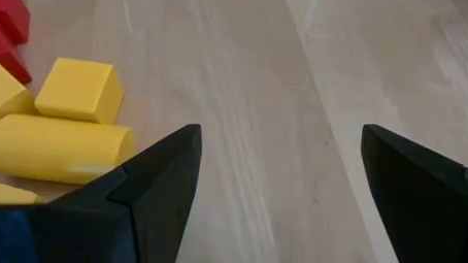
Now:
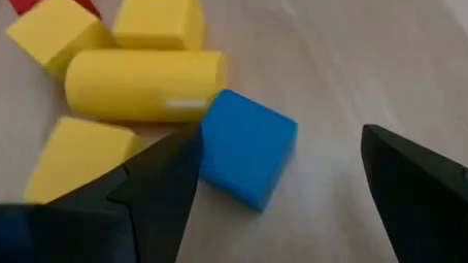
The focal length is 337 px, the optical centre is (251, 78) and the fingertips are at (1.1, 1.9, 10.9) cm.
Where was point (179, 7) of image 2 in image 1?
[96, 88]
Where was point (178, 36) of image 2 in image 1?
[92, 113]
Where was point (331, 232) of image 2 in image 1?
out of view
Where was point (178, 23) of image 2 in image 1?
[93, 101]
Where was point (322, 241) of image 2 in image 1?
out of view
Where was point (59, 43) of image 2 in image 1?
out of view
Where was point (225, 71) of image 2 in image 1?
[129, 144]
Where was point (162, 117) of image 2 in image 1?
[69, 179]
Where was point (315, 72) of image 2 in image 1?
[208, 150]
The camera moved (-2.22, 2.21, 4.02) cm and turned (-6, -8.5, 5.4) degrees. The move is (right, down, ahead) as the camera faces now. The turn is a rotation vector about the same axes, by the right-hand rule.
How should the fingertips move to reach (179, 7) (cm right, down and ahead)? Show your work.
Match in image 1: (96, 88)
Lens distortion: small
With the camera's turn undone = (96, 88) rotated by (6, 8.5, -5.4) degrees = (153, 65)
Disparity in y = 65 - 7 = 58 px
Pixels from centre = 65 - 78 = -13 px
Depth = (focal length · move down - pixels from centre · move ahead) / disparity = (337 · 2.21 - (-13) · 4.02) / 58 = (744.77 - (-52.26)) / 58 = 797.03 / 58 = 13.7 cm
Right of the camera = (x - centre x) · depth / focal length = (179 - 251) · 13.7 / 337 = -2.9 cm
Down from the camera = (y - centre y) · depth / focal length = (7 - 78) · 13.7 / 337 = -2.9 cm
From the fingertips = (right, down, depth) - fingertips = (-2.9, -2.9, 13.7) - (1.1, 1.9, 10.9) = (-4.0, -4.8, 2.8) cm
Between the fingers? no
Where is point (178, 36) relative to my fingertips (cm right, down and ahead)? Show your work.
Match in image 1: (92, 113)
Lens distortion: small
With the camera's turn undone = (92, 113) rotated by (6, 8.5, -5.4) degrees = (152, 88)
Disparity in y = 88 - 36 = 52 px
Pixels from centre = 88 - 78 = 10 px
Depth = (focal length · move down - pixels from centre · move ahead) / disparity = (337 · 2.21 - 10 · 4.02) / 52 = (744.77 - 40.2) / 52 = 704.57 / 52 = 13.5 cm
Right of the camera = (x - centre x) · depth / focal length = (178 - 251) · 13.5 / 337 = -2.9 cm
Down from the camera = (y - centre y) · depth / focal length = (36 - 78) · 13.5 / 337 = -1.7 cm
From the fingertips = (right, down, depth) - fingertips = (-2.9, -1.7, 13.5) - (1.1, 1.9, 10.9) = (-4.0, -3.6, 2.6) cm
Between the fingers? no
